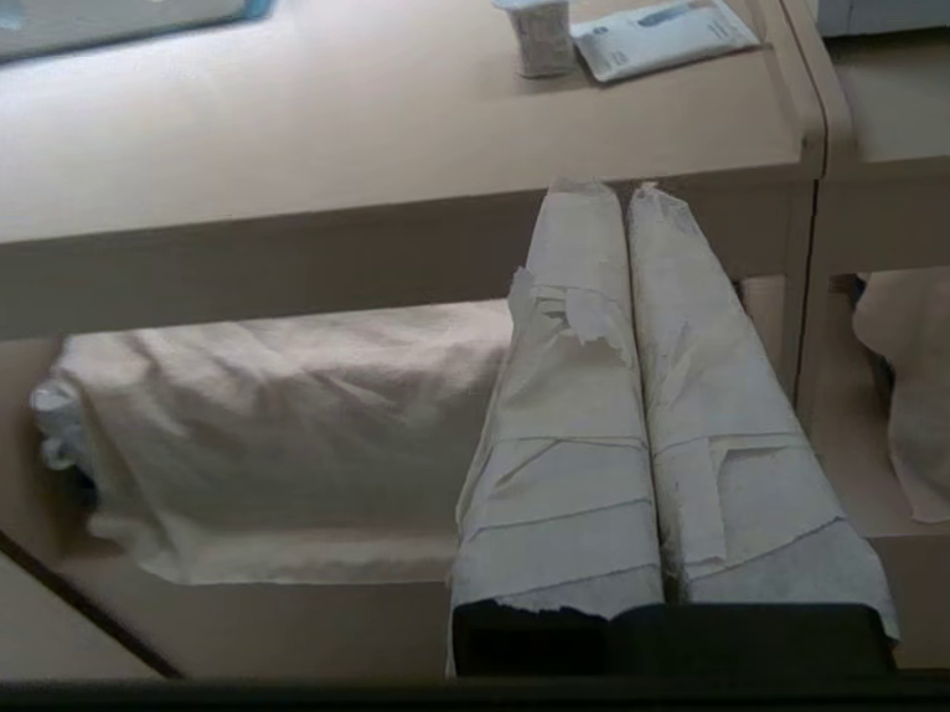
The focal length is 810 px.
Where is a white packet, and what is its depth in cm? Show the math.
Pixel: (640, 40)
Edges: (583, 55), (736, 16)
Span in the image = sqrt((736 - 583)**2 + (55 - 16)**2) = 158 px
Physical span ~ 11.8 cm
Distance = focal length * physical span / span in the image = 810 * 11.8 / 158 = 60.5 cm
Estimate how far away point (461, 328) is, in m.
0.84
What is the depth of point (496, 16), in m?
0.68
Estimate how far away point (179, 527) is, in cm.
91.5
